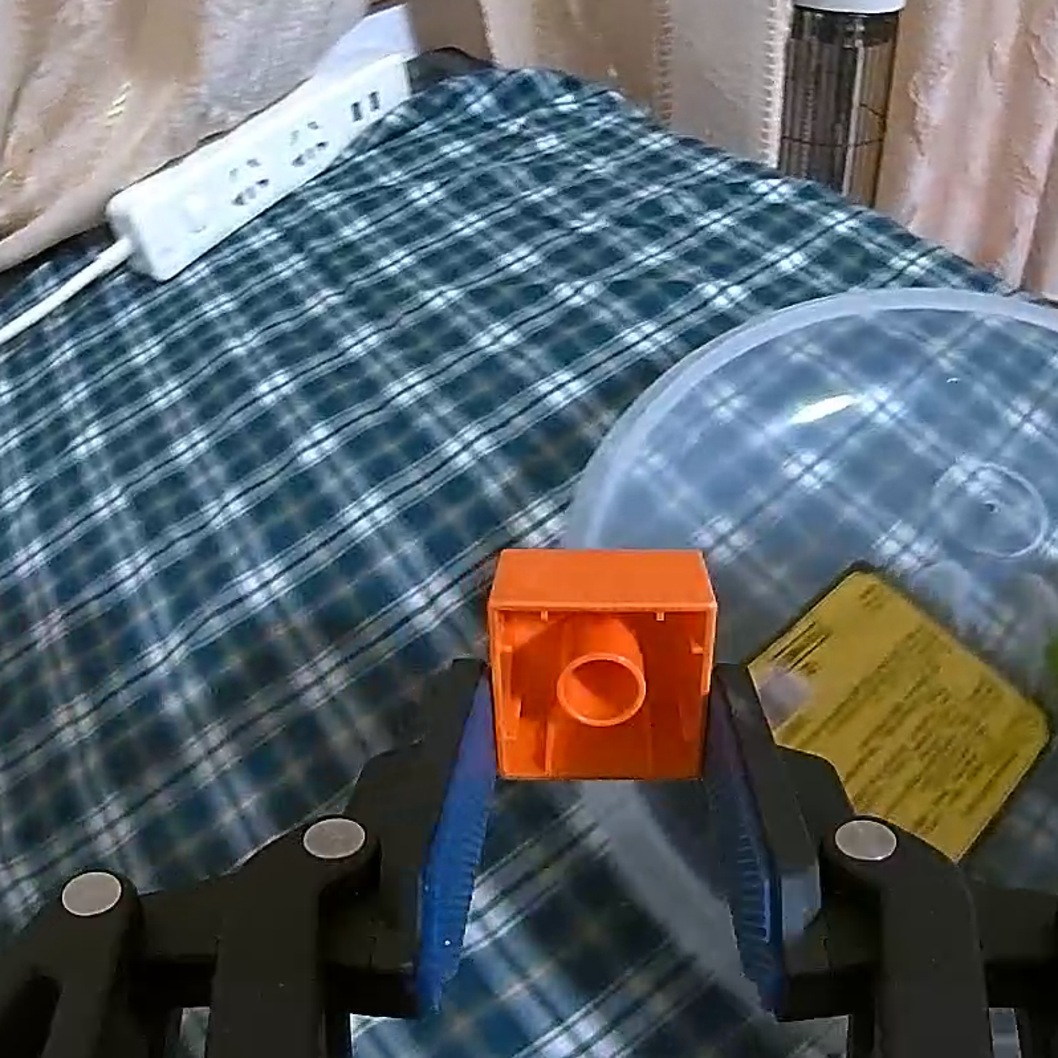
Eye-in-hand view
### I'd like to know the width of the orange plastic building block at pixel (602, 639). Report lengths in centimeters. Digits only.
3.1

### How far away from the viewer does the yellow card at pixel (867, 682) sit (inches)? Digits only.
6.2

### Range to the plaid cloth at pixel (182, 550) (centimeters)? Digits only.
24.0

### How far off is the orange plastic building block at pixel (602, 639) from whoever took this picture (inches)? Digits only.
4.3

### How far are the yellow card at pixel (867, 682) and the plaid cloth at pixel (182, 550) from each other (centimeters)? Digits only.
20.7

